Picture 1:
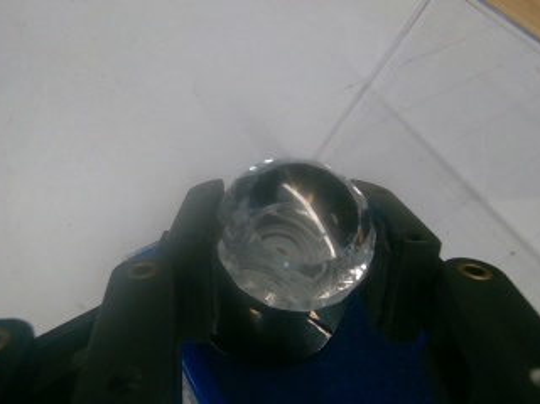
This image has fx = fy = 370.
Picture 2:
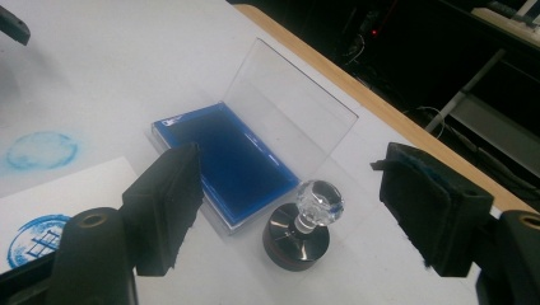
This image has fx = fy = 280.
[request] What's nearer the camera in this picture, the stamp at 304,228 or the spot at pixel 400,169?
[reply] The spot at pixel 400,169
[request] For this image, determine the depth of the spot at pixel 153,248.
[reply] 6.9 cm
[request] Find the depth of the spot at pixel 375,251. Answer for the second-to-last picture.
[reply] 8.9 cm
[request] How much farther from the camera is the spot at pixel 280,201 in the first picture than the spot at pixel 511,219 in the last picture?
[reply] 3.0 cm
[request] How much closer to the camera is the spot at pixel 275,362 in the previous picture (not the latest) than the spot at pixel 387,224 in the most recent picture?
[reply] 18.6 cm
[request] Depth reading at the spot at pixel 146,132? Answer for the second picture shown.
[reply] 28.1 cm
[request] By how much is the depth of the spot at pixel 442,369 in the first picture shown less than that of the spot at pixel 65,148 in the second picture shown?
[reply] 17.4 cm
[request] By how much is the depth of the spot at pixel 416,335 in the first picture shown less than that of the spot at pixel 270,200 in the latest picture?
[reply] 16.2 cm
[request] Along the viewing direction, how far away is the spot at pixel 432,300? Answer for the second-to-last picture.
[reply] 7.8 cm
